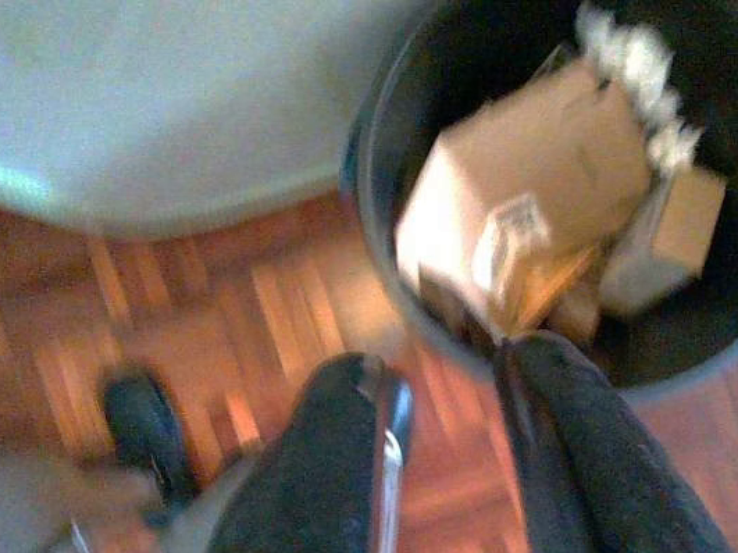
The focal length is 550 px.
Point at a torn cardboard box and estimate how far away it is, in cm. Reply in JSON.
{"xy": [662, 250], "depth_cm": 40.5}
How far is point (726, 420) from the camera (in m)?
0.650
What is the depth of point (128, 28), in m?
0.285
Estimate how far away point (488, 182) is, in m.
0.441
